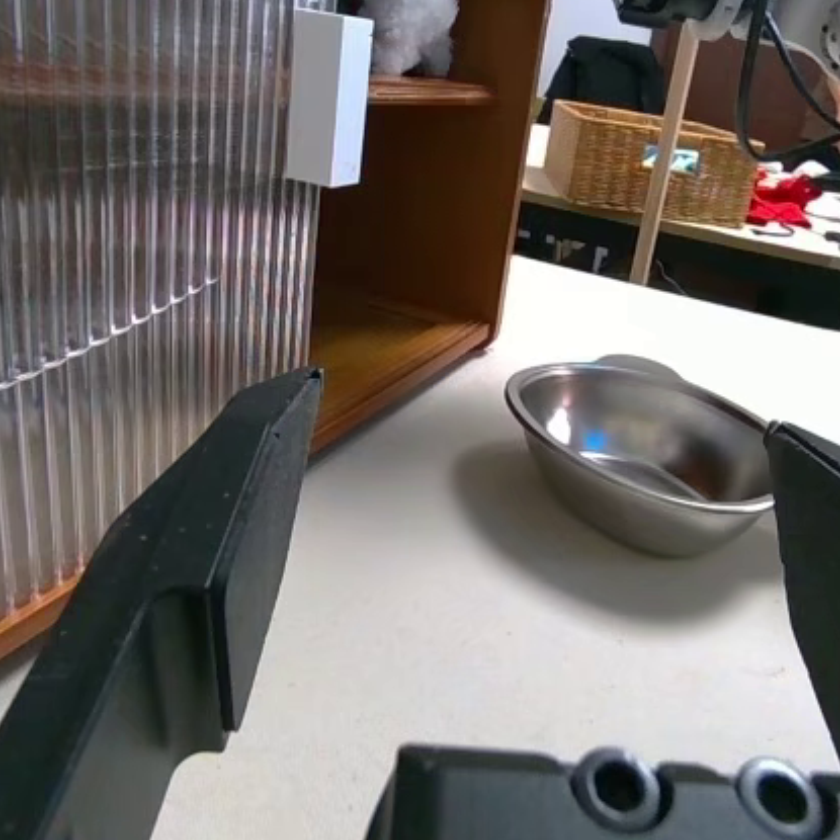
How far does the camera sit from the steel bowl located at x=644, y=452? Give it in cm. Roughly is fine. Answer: roughly 40 cm
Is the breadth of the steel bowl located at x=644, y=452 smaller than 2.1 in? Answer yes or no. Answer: no
